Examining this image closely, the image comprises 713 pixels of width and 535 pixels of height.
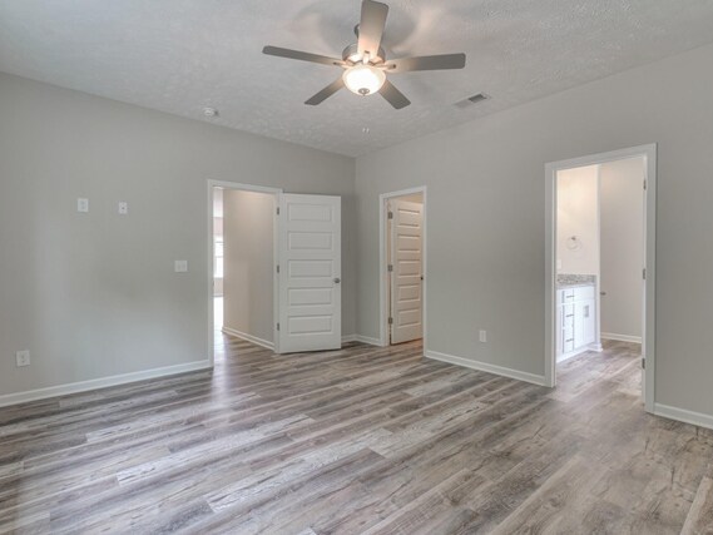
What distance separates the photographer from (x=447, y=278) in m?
4.45

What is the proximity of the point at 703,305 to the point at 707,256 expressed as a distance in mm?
355

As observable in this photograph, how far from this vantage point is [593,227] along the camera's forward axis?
203 inches

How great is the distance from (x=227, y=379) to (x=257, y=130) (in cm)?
284

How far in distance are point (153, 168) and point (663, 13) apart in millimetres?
4377

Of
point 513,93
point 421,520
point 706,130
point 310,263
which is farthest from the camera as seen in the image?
point 310,263

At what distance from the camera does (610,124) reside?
3.09 meters

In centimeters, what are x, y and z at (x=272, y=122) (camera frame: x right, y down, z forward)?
(-93, -161, 425)

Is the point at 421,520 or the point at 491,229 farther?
the point at 491,229

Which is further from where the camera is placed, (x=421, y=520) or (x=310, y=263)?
(x=310, y=263)

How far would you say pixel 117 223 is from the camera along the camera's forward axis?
3.79 m

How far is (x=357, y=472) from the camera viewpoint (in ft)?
7.17

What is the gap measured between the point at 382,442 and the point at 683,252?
2.61 metres

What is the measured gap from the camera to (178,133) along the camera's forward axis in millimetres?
4120

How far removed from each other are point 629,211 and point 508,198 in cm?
300

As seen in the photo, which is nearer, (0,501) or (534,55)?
(0,501)

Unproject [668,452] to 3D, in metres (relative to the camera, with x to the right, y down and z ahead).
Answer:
(1.98, 1.17, 2.32)

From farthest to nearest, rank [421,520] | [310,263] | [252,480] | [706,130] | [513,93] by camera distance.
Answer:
[310,263], [513,93], [706,130], [252,480], [421,520]

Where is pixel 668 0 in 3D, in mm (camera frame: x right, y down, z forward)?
(1852, -1582, 2177)

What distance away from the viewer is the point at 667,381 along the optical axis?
2826mm

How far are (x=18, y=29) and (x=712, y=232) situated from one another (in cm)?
500

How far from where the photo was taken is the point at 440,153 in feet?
14.7

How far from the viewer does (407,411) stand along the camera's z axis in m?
3.04
